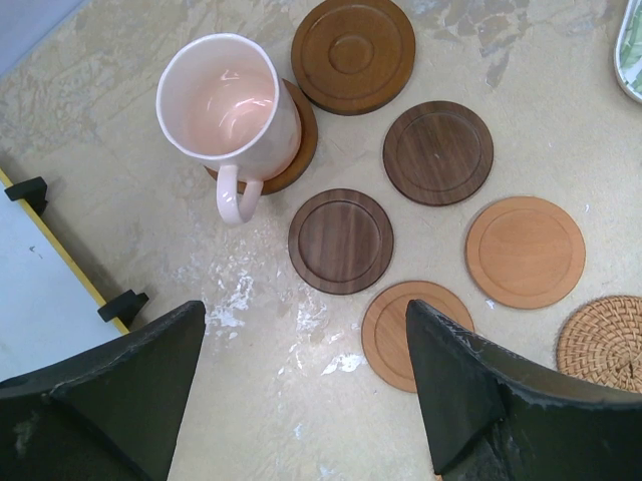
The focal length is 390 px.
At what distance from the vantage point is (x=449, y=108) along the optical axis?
12.88 inches

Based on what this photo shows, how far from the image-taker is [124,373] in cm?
8.8

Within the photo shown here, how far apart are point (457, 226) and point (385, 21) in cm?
18.9

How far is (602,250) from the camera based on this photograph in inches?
11.99

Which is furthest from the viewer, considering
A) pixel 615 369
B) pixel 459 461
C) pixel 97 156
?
pixel 97 156

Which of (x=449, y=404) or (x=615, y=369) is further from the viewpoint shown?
(x=615, y=369)

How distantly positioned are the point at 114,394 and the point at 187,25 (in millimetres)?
393

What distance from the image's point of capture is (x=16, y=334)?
1.028 ft

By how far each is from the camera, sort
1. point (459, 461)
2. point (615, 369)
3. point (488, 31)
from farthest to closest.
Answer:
point (488, 31), point (615, 369), point (459, 461)

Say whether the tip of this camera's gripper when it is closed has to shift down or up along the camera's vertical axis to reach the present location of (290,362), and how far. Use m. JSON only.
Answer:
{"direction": "down", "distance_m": 0.077}

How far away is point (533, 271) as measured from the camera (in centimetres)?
30.6

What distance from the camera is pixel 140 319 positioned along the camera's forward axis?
1.174ft

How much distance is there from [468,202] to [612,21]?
0.189 m

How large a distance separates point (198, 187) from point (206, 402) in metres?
0.193

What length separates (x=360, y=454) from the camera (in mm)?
319

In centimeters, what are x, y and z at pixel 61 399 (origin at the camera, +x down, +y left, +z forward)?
(2.7, 4.6, 6.7)

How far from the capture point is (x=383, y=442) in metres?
0.317

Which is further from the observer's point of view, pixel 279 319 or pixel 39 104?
pixel 39 104

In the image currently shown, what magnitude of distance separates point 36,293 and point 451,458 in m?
0.364

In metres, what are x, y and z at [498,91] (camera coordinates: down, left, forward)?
(-0.129, -0.145, 0.327)

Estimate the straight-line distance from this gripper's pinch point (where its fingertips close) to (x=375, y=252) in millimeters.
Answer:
185

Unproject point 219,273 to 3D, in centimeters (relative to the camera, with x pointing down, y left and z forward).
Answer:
(2.6, 9.6, 35.0)

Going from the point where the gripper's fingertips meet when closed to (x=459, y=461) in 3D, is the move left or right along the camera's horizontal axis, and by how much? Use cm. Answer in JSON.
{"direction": "right", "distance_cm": 4.0}

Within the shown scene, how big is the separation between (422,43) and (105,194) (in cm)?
32.6

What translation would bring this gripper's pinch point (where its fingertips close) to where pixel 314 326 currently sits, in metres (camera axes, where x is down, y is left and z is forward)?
(0.045, 0.002, 0.185)

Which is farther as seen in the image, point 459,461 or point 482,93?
point 482,93

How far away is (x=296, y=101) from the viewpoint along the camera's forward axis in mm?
342
